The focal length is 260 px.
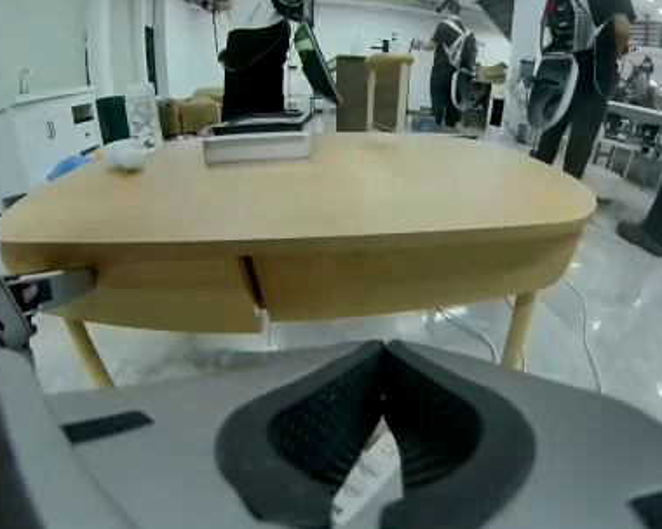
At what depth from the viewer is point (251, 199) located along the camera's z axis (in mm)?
274

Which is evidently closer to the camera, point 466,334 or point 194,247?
point 194,247

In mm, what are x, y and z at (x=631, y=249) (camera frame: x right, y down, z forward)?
(1465, 7, 800)

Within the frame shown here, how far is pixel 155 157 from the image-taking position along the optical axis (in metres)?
0.462

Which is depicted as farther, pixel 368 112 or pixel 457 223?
pixel 368 112

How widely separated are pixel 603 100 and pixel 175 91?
19.203 feet

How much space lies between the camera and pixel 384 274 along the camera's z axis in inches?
10.56

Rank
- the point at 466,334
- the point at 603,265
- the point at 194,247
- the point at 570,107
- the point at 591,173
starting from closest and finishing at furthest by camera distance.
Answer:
the point at 194,247, the point at 466,334, the point at 603,265, the point at 570,107, the point at 591,173

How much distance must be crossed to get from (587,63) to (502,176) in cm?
137.1

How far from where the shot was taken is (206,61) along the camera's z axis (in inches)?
167.67

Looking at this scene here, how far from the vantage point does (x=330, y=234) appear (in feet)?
0.691

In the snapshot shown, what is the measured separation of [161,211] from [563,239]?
45.7cm

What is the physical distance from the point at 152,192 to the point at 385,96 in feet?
4.912

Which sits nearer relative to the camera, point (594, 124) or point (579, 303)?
point (579, 303)

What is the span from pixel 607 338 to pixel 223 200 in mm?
999

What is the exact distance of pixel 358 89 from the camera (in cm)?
132.3

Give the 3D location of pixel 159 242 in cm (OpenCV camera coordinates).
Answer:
(-14.4, -1.3, 21.1)

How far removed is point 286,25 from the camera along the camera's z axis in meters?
0.932

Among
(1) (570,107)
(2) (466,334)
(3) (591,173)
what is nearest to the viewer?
(2) (466,334)

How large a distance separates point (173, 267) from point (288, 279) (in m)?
0.109

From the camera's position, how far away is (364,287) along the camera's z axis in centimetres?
28.0

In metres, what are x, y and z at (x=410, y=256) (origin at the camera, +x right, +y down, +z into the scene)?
(0.078, -0.007, 0.255)

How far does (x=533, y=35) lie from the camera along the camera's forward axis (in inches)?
90.71
